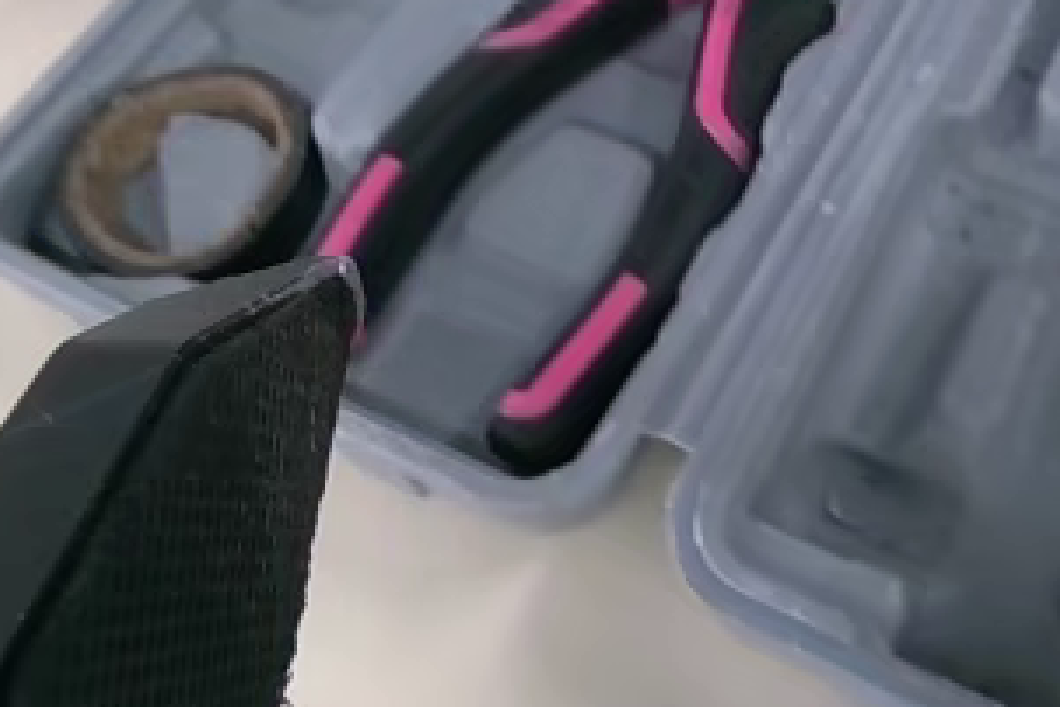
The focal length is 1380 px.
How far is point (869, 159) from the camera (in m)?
0.21
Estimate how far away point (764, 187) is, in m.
0.21
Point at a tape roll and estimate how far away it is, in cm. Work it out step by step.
Location: (117, 148)
Opposite edges: (56, 203), (316, 151)
Apparent size = √((316 - 56)² + (203 - 151)²) = 265 px
Physical size ≈ 4.3 cm
Distance = focal length × physical size / apparent size = 1380 × 4.3 / 265 = 22.4 cm
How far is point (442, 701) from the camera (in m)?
0.19
